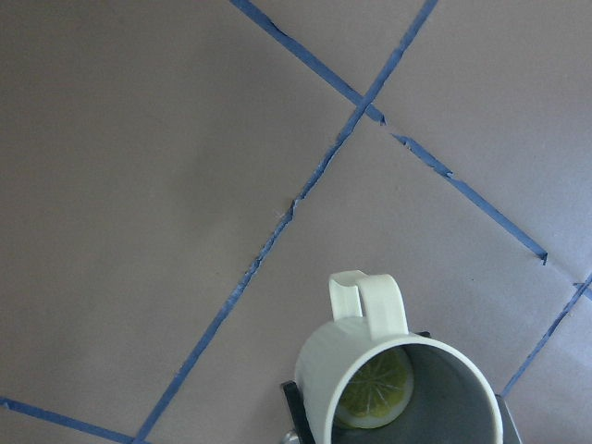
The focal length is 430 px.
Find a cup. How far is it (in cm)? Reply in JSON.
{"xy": [453, 407], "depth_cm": 21.0}
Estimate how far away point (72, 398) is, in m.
0.394
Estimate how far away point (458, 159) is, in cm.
43.9
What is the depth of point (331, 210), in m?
0.415
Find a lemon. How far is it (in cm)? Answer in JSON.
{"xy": [376, 393], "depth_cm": 22.8}
